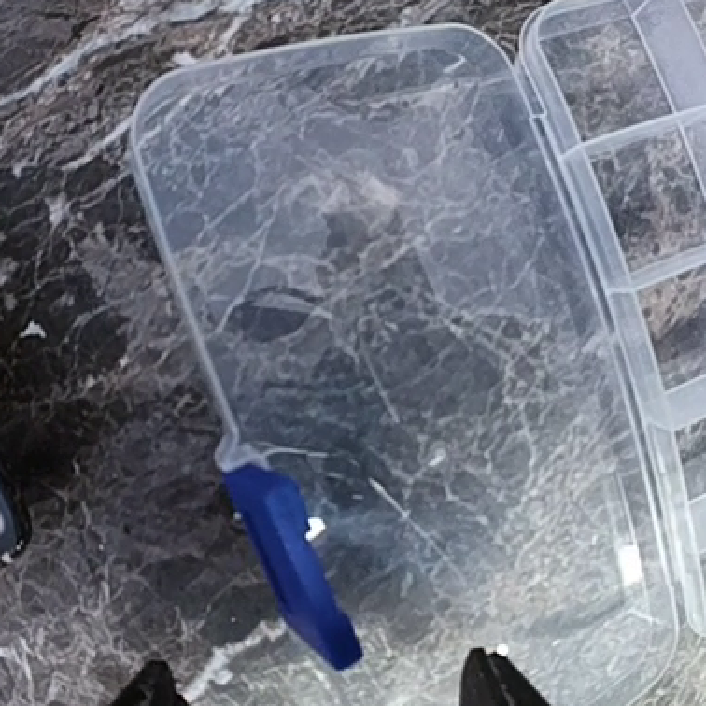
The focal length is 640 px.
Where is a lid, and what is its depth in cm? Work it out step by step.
Pixel: (357, 213)
Edge pixels: (225, 443), (608, 329)
Size in pixels = sqrt((608 - 225)^2 + (443 - 329)^2) = 400 px
Real size: about 7.8 cm
Distance from the camera = focal length * real size / size in pixels = 640 * 7.8 / 400 = 12.5 cm
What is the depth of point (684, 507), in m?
0.116
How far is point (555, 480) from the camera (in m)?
0.118
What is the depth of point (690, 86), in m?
0.109
